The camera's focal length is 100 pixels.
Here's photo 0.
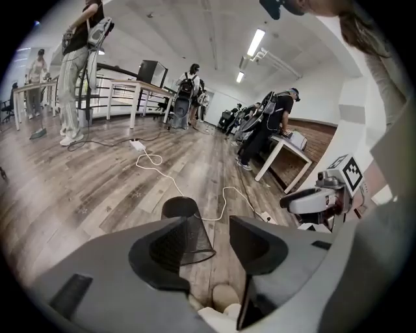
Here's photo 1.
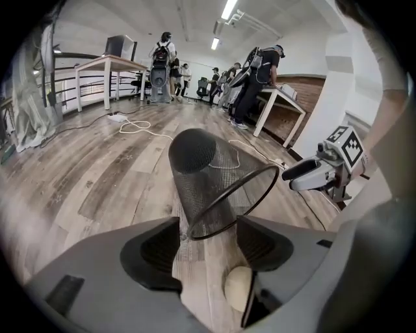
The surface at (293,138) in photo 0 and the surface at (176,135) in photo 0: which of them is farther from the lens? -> The surface at (176,135) in photo 0.
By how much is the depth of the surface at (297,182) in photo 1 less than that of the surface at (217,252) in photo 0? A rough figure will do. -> 29 centimeters.
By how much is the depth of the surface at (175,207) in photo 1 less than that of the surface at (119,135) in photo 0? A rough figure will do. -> 74 centimeters.
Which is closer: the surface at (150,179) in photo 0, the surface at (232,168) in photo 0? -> The surface at (150,179) in photo 0.
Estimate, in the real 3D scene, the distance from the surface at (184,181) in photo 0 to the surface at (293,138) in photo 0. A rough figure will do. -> 183 centimeters.
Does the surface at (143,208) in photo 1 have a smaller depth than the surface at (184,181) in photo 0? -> Yes.
